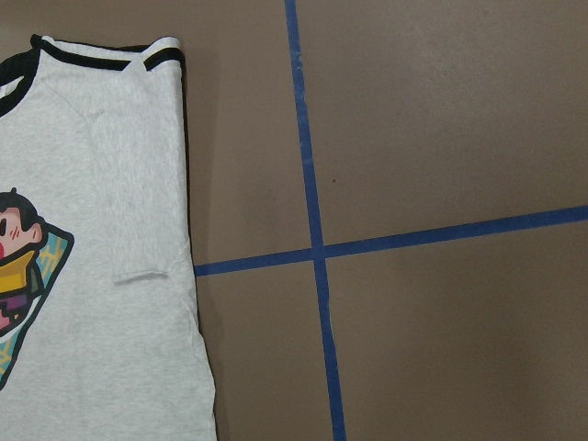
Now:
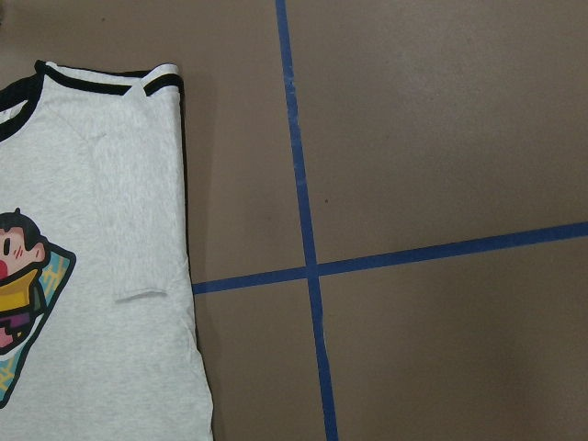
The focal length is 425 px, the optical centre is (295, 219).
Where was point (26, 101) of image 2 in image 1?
[21, 77]
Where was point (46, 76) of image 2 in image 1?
[42, 51]
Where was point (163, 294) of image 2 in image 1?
[163, 276]
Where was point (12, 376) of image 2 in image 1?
[9, 358]
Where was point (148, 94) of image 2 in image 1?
[148, 68]
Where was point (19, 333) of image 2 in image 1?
[16, 316]
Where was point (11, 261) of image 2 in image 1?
[7, 242]
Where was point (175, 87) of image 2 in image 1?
[177, 62]
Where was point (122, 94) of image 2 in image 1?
[121, 69]
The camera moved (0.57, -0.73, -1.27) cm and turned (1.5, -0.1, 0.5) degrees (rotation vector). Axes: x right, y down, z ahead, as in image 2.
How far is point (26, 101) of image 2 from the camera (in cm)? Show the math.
Match in image 1: (21, 77)
Lens distortion: small
With the camera's turn undone = (21, 77) rotated by (-1.5, 0.1, -0.5) degrees = (23, 92)
Parallax in y = 92 - 101 = -9 px, too small to triangulate
Depth by eye ~ 51.0 cm
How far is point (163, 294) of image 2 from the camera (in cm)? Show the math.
Match in image 1: (163, 276)
Lens distortion: small
With the camera's turn undone = (163, 276) rotated by (-1.5, 0.1, -0.5) degrees = (164, 288)
Parallax in y = 288 - 294 = -6 px, too small to triangulate
Depth by eye ~ 40.4 cm
